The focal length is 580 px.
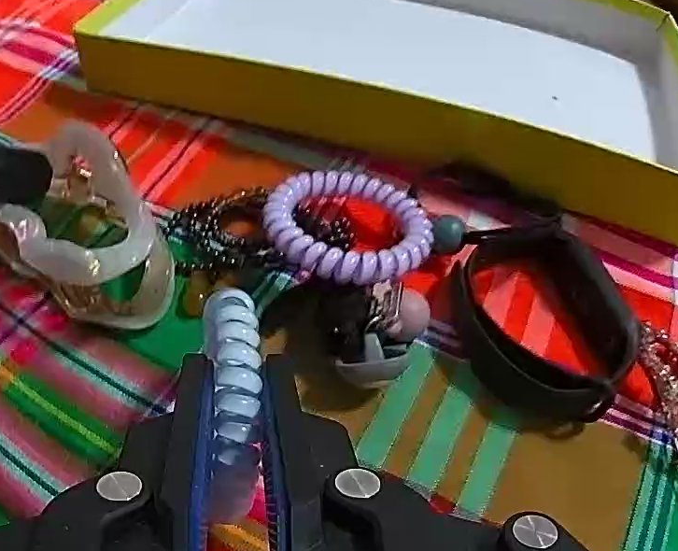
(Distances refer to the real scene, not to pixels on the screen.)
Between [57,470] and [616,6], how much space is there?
13.12 inches

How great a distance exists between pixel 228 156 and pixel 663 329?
0.176m

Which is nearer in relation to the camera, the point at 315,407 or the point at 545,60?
the point at 315,407

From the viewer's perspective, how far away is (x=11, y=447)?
0.461 feet

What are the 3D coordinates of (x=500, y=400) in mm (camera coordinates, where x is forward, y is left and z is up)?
(161, -48, -36)

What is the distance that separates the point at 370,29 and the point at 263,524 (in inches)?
9.57

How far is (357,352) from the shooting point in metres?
0.154

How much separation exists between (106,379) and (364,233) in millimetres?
94

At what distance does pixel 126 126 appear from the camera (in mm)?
231

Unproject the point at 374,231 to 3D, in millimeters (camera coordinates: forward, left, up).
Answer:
(193, -12, 15)

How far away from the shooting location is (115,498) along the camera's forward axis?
73 mm

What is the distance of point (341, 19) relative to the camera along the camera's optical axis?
28.8cm

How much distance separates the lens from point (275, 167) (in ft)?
0.712

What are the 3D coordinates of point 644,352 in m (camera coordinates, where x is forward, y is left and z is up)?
(0.161, -0.097, -0.025)

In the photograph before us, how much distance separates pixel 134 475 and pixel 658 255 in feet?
0.650

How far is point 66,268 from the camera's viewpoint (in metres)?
0.144

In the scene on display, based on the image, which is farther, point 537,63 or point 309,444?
point 537,63

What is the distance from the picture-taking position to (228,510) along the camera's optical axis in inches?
4.76

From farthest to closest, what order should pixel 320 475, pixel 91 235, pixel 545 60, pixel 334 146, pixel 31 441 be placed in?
pixel 545 60 > pixel 334 146 > pixel 91 235 > pixel 31 441 > pixel 320 475

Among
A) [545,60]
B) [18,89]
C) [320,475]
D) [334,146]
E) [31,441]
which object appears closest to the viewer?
[320,475]

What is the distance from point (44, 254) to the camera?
0.146m

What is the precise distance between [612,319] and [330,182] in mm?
103

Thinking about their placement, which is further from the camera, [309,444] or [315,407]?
[315,407]
